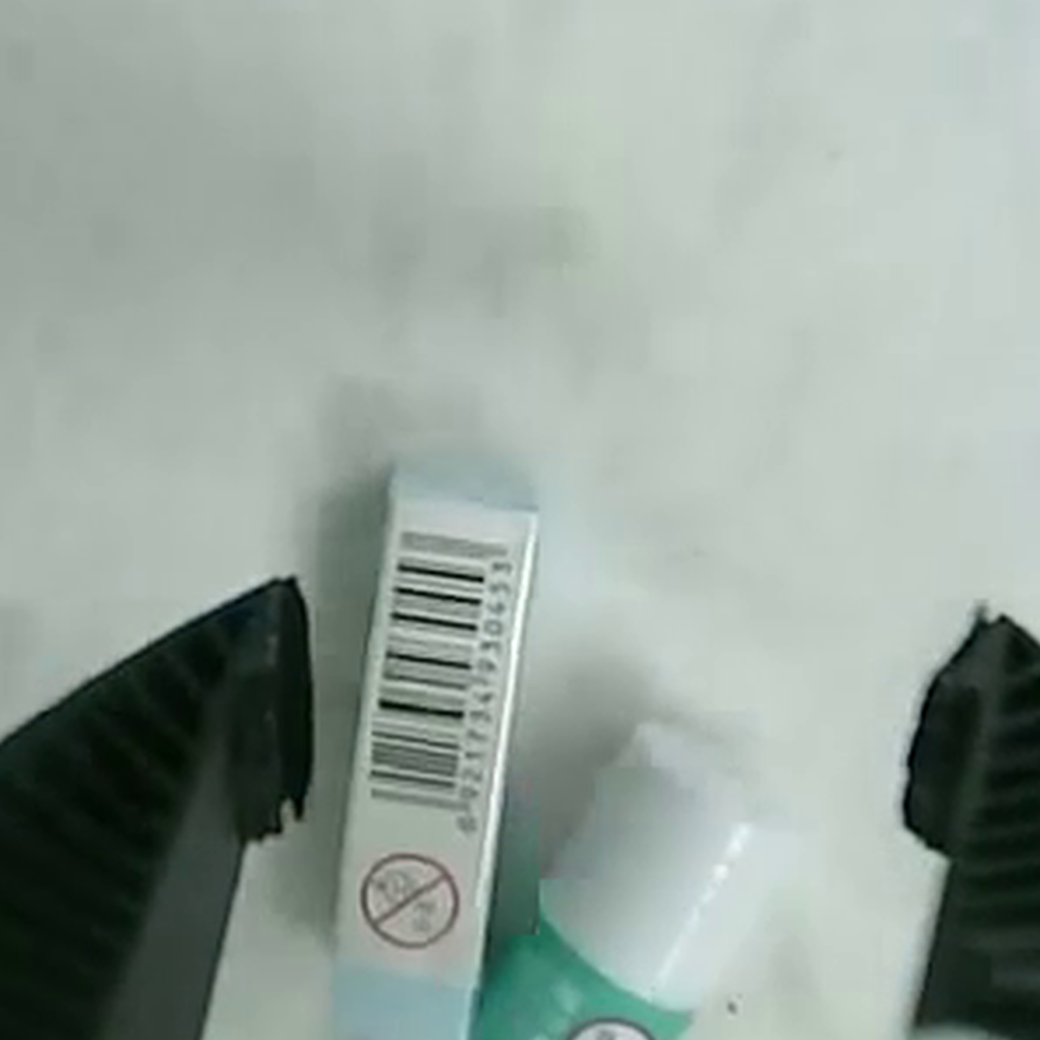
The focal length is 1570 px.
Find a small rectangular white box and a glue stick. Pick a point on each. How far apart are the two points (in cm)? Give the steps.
Small rectangular white box: at (435, 765), depth ≈ 16.8 cm
Glue stick: at (590, 1020), depth ≈ 16.6 cm
Offset in the image plane ≈ 3.1 cm
Depth offset = 16.8 − 16.6 = 0.2 cm
Distance = √(offset in the image plane² + depth offset²) = √(3.1² + 0.2²) = 3.1 cm
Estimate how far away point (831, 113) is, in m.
0.169
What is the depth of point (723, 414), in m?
0.174
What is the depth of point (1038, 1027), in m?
0.083
